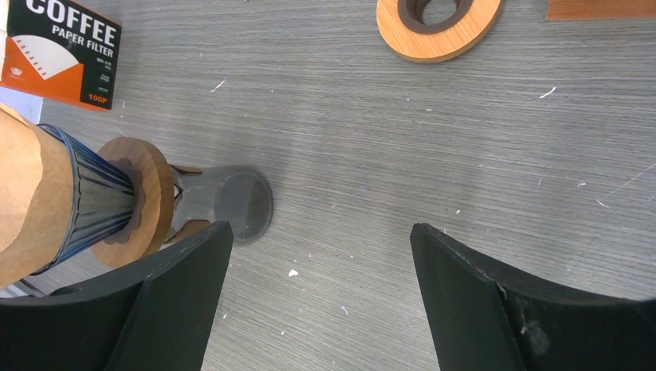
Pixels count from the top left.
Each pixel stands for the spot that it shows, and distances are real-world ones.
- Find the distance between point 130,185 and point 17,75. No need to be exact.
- 31 cm.
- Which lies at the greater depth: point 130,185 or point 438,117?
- Point 438,117.
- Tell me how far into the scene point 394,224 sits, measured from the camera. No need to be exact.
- 30 cm.
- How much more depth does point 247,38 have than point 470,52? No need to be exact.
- 11 cm.
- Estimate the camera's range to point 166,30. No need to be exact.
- 46 cm.
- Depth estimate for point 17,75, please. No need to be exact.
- 40 cm.
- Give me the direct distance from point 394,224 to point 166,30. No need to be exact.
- 41 cm.
